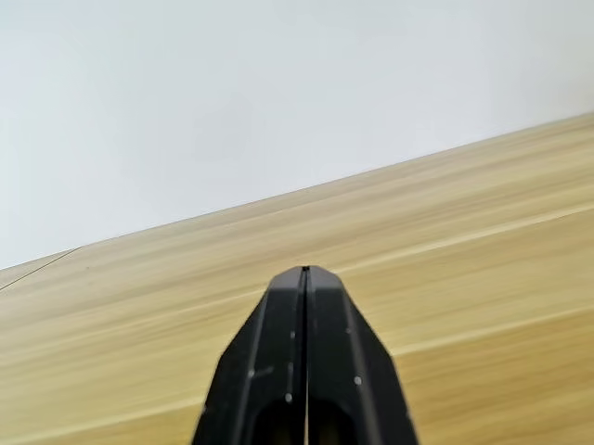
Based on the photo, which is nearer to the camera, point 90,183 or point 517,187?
point 517,187

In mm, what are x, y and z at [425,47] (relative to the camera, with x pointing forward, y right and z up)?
(508, 224, 350)

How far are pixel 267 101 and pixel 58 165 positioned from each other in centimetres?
42.1

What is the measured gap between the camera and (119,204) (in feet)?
1.898

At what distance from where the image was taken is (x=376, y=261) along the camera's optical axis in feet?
0.894

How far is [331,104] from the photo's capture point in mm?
539

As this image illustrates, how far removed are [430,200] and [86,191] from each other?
0.634 metres

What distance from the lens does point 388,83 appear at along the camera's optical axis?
529 mm

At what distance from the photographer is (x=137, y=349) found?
0.754ft

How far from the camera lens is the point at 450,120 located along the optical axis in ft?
1.862

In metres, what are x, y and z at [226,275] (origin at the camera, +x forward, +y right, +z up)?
(0.321, -0.086, -0.040)

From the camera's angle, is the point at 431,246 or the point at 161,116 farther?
the point at 161,116

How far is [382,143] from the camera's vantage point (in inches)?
22.58

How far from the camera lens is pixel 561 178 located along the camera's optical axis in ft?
1.105

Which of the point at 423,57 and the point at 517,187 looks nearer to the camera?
the point at 517,187

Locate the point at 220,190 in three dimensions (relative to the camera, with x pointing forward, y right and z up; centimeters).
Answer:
(57.9, -16.8, 10.5)

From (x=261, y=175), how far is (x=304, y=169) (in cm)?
9.1

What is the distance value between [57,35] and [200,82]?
0.797 feet

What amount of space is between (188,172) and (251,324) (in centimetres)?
56.4

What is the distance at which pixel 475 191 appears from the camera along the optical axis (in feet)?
1.197

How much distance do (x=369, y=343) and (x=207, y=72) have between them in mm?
575
